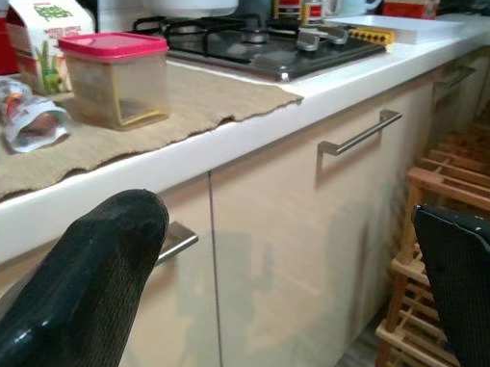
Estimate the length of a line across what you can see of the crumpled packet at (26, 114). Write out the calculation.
True span ≈ 4.3 cm
Endpoints: (4, 117), (65, 111)
Span in the image = √((65 − 4)² + (117 − 111)²) = 61 px
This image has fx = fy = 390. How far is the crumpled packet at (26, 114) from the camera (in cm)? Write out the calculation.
Depth = focal length × true span ÷ span in the image = 390 × 4.3 ÷ 61 = 27.5 cm
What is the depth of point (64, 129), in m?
0.30
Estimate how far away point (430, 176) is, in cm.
60.8
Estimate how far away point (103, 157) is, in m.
0.28
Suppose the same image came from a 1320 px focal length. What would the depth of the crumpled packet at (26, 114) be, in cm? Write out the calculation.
Depth = focal length × true span ÷ span in the image = 1320 × 4.3 ÷ 61 = 93.0 cm
